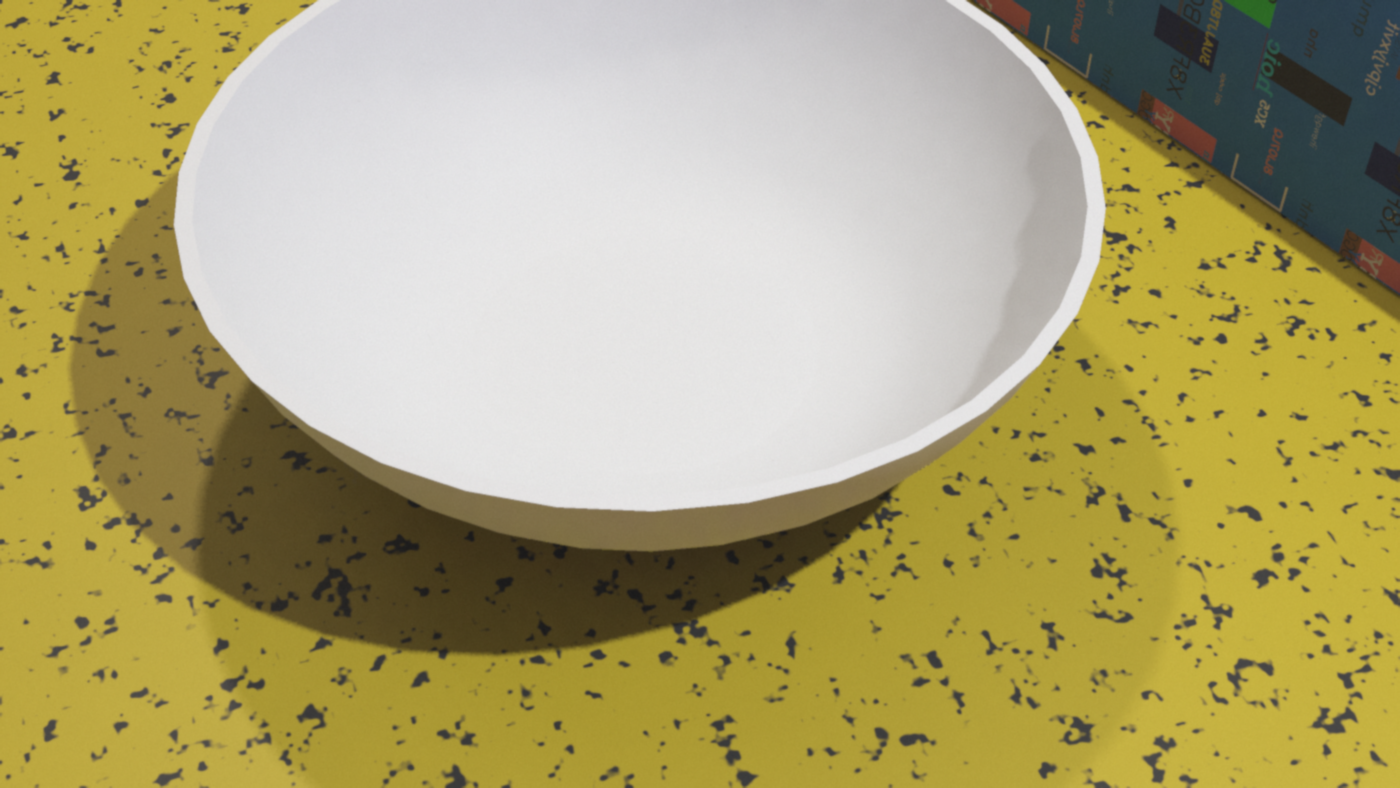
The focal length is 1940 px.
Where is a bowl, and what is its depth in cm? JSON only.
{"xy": [639, 250], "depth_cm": 39.3}
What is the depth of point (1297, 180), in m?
0.401
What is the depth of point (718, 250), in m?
0.394
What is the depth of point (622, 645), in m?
0.328
